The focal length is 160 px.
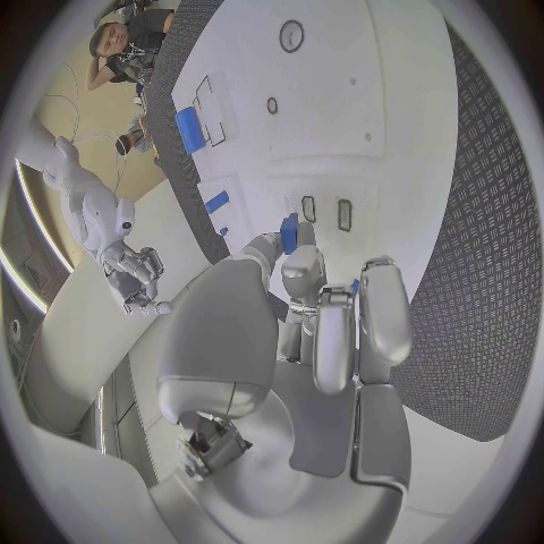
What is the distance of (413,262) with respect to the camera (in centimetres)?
9.5

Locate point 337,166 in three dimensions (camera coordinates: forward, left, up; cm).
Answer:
(10.1, -4.7, 6.6)

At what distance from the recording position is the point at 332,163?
103 mm

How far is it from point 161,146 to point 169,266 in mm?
1046

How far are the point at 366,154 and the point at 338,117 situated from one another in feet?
0.09

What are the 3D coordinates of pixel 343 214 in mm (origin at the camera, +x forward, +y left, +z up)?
(119, -58, 40)

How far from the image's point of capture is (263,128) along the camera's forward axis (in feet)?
0.40

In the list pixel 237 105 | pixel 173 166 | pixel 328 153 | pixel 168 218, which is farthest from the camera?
pixel 168 218

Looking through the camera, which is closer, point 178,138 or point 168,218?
point 178,138

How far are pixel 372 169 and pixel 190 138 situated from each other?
0.24 metres

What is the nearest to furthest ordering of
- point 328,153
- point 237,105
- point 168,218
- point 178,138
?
point 328,153 → point 237,105 → point 178,138 → point 168,218

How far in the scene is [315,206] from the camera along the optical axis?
0.14m

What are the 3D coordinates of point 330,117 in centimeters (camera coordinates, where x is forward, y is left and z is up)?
(8.1, -3.8, 8.7)

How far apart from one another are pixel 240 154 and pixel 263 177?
1.65 inches

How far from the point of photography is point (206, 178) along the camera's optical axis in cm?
26.2

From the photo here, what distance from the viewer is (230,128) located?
0.462 feet

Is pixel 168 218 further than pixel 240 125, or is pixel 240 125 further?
pixel 168 218

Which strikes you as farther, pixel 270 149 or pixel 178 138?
pixel 178 138

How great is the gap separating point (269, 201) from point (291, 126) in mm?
81

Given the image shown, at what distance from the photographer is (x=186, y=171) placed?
33.3cm

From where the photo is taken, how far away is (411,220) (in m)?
0.08

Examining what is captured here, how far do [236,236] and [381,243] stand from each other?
24.3 cm

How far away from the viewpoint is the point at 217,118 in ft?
0.44
